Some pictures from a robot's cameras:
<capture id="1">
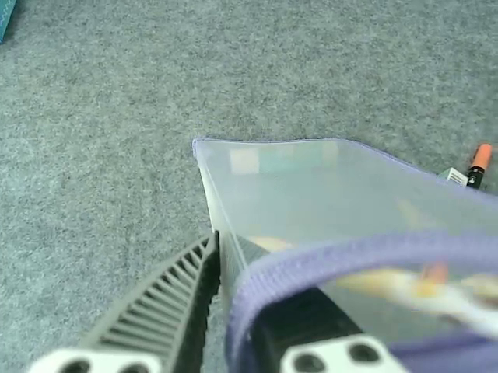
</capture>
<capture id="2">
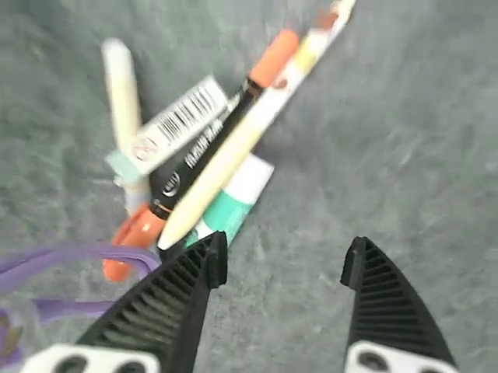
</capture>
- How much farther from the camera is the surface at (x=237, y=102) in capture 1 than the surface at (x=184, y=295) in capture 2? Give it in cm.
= 21.7
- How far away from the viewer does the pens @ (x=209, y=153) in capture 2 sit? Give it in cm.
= 15.8
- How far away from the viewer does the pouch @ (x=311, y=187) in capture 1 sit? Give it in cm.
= 25.7
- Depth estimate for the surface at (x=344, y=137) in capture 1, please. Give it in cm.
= 29.8
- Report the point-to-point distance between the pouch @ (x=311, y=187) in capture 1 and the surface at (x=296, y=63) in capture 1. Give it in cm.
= 13.3
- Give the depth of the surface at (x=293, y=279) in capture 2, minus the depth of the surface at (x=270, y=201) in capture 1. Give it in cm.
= -5.6
